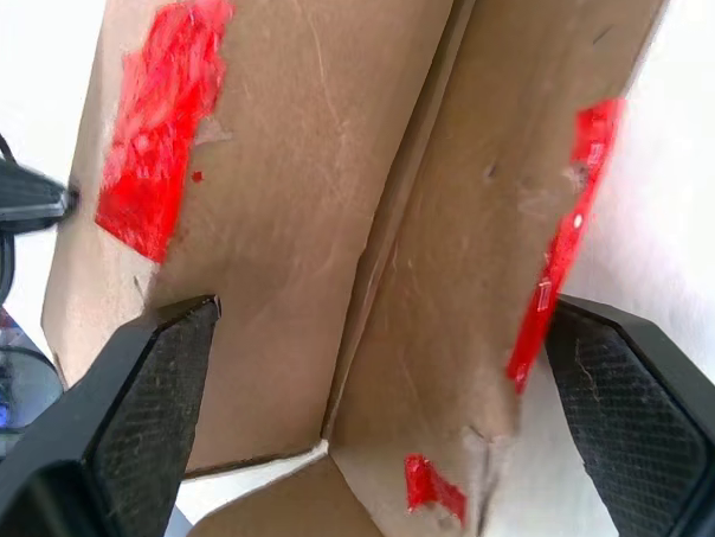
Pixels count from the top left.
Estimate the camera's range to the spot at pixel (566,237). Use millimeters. 78
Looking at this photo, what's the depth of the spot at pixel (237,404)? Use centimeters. 10.9
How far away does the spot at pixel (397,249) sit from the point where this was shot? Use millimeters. 111
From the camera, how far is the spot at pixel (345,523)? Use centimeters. 11.1
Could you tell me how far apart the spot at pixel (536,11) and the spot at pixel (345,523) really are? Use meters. 0.116
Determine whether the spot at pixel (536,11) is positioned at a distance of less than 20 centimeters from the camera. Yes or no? yes
